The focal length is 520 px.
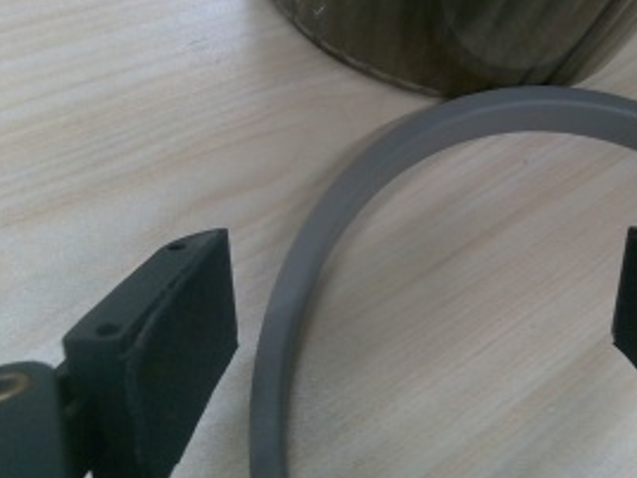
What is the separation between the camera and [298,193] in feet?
0.53

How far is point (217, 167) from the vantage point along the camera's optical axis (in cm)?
16.4

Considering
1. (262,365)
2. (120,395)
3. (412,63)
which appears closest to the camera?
(120,395)

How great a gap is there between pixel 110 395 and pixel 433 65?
14.4 cm

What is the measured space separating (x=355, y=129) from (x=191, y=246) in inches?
3.85

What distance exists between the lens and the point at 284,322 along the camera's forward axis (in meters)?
0.14

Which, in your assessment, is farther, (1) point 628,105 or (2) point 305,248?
(1) point 628,105

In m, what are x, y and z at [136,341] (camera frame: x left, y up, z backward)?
(0.023, -0.013, -0.069)

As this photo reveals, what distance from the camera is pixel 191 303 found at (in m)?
0.08

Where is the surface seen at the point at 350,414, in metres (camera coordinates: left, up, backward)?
(-0.009, -0.046, -0.137)

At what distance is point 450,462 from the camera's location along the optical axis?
0.441 feet

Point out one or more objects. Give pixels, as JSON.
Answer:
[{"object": "ring", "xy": [533, 122]}]

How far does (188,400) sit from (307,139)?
107mm

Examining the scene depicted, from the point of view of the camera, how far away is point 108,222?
15.4 cm

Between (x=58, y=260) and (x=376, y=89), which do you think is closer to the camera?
(x=58, y=260)

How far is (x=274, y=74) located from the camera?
18.0 centimetres

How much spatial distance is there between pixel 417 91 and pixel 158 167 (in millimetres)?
92

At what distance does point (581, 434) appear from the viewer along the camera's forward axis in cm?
14.0
